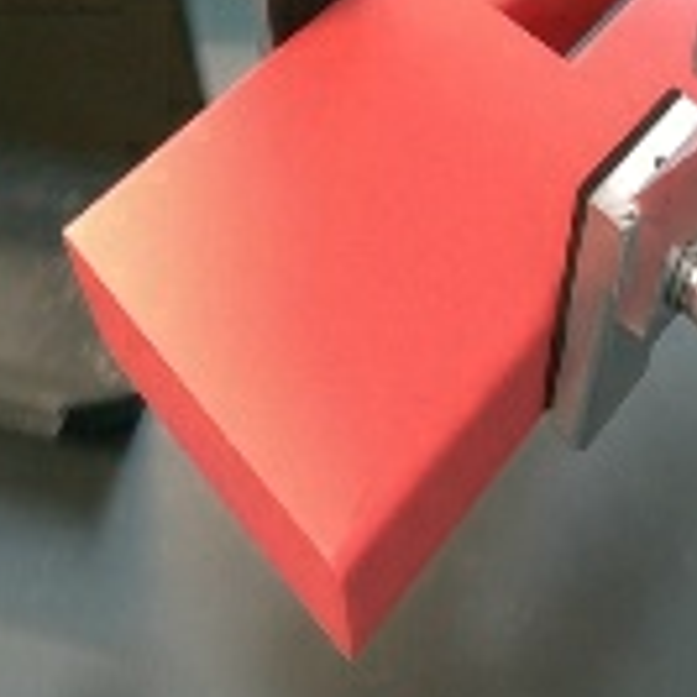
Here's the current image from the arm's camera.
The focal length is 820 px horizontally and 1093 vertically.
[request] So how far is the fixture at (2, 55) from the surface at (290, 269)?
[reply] Around 19.3 centimeters.
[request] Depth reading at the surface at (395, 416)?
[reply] Maybe 11.6 centimeters.
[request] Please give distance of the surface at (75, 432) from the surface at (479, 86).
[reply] I'd say 15.9 centimeters.
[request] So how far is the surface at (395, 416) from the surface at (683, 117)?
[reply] Just about 5.2 centimeters.
